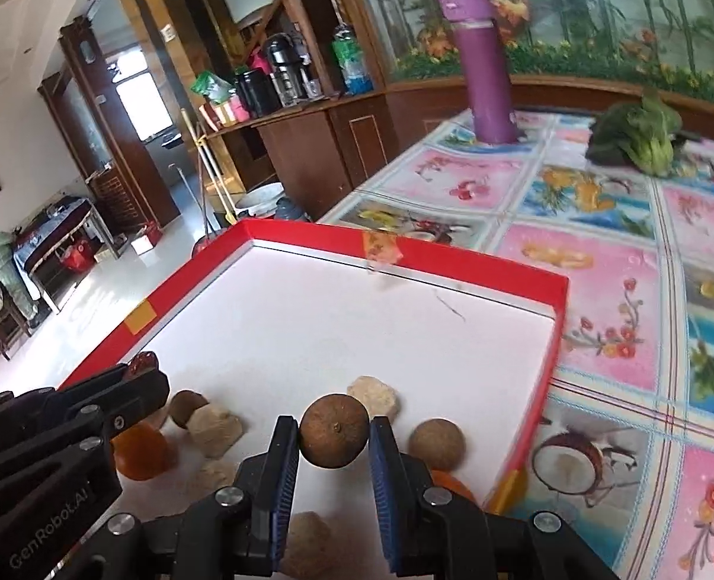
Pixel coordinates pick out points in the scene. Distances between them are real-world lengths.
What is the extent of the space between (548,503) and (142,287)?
267.0cm

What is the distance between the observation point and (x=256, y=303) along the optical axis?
0.824 feet

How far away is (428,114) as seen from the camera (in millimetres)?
1263

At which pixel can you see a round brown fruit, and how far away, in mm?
(334, 431), 108 mm

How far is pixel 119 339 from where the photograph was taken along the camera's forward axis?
22.7cm

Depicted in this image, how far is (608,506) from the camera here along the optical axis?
101 millimetres

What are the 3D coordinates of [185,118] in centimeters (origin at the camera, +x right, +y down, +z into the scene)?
(-90.3, -96.2, 167.9)

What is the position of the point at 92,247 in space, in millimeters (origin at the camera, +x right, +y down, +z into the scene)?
(-2850, -554, 3200)

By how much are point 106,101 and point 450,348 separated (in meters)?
3.756

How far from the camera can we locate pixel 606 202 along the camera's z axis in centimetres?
26.8

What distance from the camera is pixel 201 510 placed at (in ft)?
0.208

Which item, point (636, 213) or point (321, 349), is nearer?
point (321, 349)

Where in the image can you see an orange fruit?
(141,452)

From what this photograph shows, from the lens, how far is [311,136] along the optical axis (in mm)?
1427

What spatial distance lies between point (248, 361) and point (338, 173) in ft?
4.576

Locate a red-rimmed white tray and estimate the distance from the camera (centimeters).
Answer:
[478,275], 20.6 centimeters

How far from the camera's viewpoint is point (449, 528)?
0.203 ft

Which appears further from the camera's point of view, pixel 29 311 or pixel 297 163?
pixel 29 311

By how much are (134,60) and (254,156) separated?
3.917 metres
